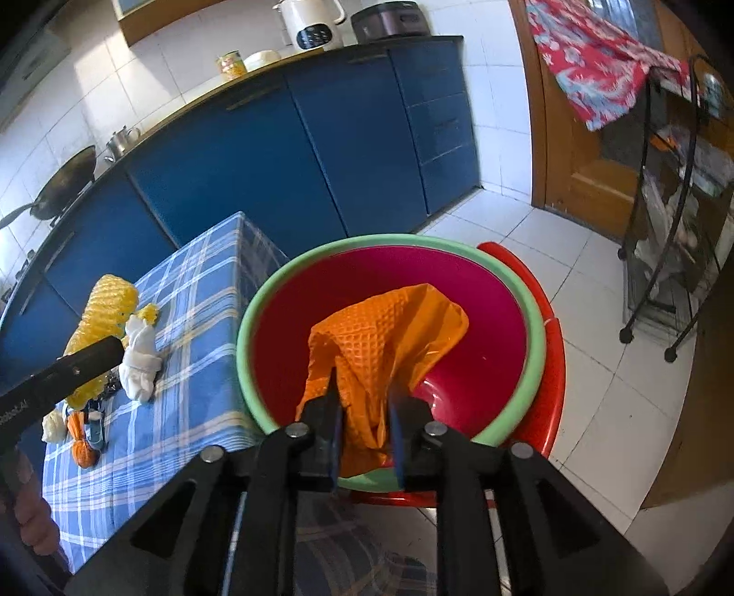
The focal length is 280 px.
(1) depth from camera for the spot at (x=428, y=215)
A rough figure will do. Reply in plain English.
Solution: Somewhere near 1135 millimetres.
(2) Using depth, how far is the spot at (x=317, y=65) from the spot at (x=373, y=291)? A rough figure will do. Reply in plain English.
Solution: Somewhere around 706 millimetres.
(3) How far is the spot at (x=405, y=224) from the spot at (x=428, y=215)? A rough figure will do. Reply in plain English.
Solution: roughly 137 millimetres
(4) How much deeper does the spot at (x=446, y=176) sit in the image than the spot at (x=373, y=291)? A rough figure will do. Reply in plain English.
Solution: Estimated 751 millimetres.
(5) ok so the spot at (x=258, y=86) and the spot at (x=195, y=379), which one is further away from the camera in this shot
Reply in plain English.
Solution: The more distant is the spot at (x=258, y=86).
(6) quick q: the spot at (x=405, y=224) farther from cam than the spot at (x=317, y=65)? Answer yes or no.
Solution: yes
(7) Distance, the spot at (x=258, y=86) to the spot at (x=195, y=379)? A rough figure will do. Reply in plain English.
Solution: That's roughly 709 millimetres.
